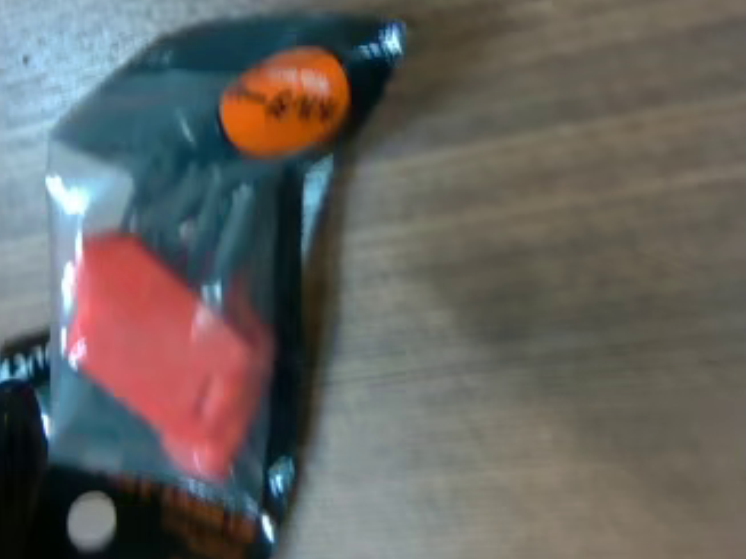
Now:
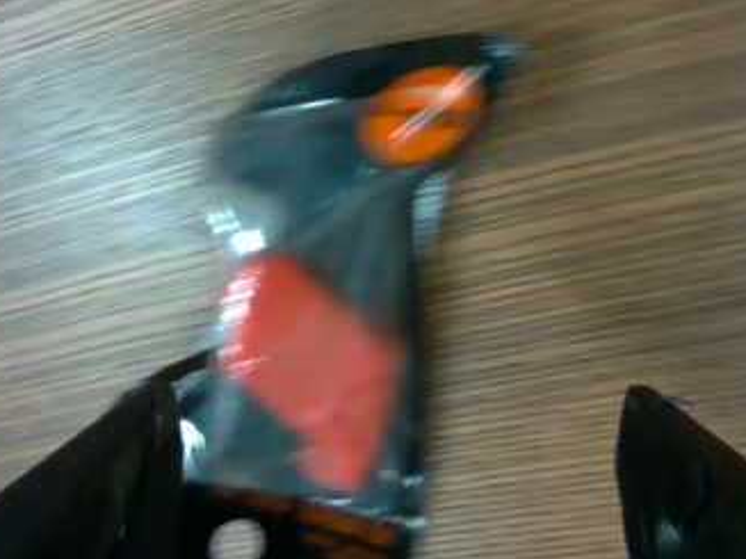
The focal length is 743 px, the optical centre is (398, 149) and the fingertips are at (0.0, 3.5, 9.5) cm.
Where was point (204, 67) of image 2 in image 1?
[168, 11]
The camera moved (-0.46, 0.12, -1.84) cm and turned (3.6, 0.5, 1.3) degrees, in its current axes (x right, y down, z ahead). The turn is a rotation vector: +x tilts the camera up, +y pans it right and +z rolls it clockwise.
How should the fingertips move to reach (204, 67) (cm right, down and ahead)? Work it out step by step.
Match in image 1: (168, 11)
Lens distortion: small
Without the rotation = (168, 11) rotated by (-3.6, -0.5, -1.3) degrees = (161, 64)
Parallax in x = 161 - 204 = -43 px
Pixels from centre = 161 - 398 = -237 px
Depth = (focal length * move right - pixels from centre * move ahead) / parallax = (743 * (-0.46) - (-237) * (-1.84)) / (-43) = (-341.78 - 436.08) / (-43) = -777.86 / (-43) = 18.1 cm
Right of the camera = (x - centre x) * depth / focal length = (204 - 398) * 18.1 / 743 = -4.7 cm
Down from the camera = (y - centre y) * depth / focal length = (67 - 149) * 18.1 / 743 = -2.0 cm
Offset = (right, down, depth) - fingertips = (-4.7, -2.0, 18.1) - (0.0, 3.5, 9.5) = (-4.7, -5.5, 8.6) cm
Between the fingers? no
